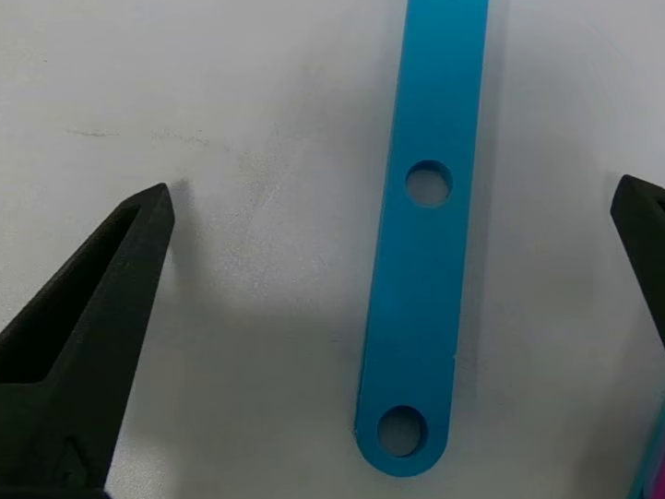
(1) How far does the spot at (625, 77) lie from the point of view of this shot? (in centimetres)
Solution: 14 cm.
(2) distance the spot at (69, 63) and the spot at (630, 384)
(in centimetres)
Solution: 14 cm.
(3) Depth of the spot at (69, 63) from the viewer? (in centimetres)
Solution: 14 cm.
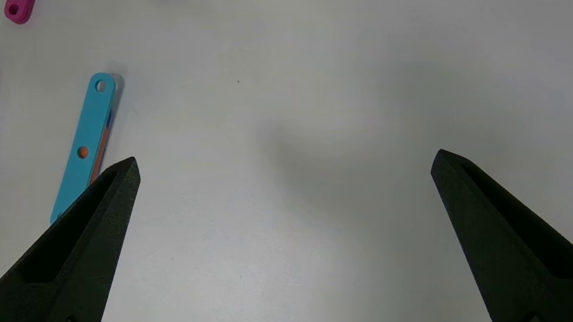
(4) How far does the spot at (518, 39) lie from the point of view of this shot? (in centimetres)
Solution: 26 cm.
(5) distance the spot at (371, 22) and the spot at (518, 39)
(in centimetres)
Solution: 9 cm.
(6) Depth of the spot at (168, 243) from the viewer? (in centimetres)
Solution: 26 cm.
